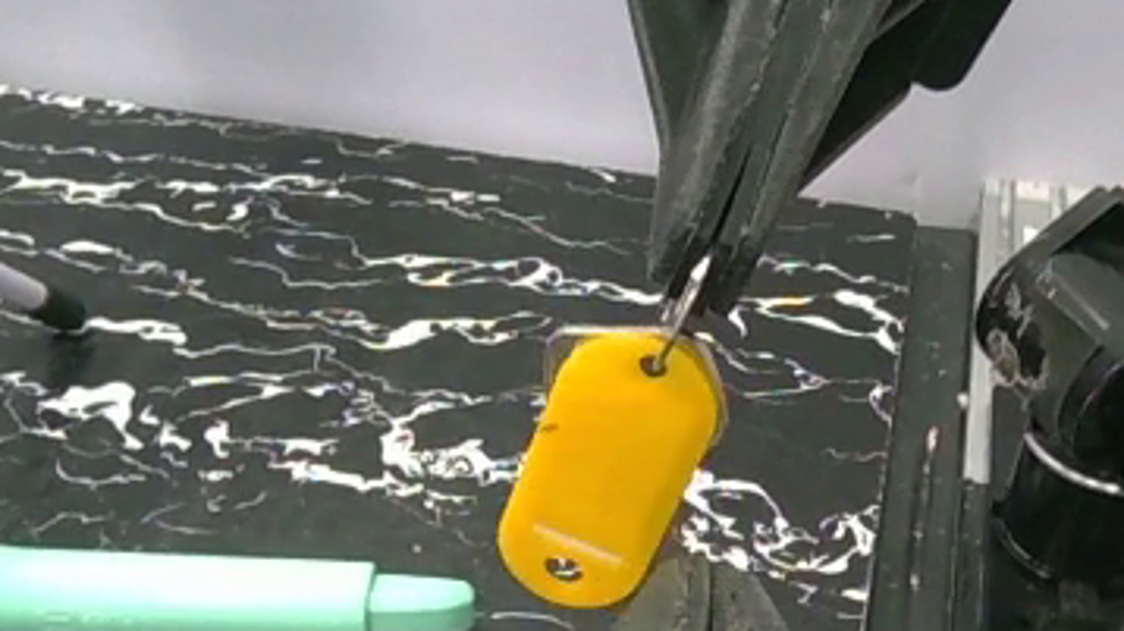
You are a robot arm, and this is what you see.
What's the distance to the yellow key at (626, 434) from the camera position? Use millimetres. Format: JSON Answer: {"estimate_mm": 163}
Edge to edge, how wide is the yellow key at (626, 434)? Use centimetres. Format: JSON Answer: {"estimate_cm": 2.1}
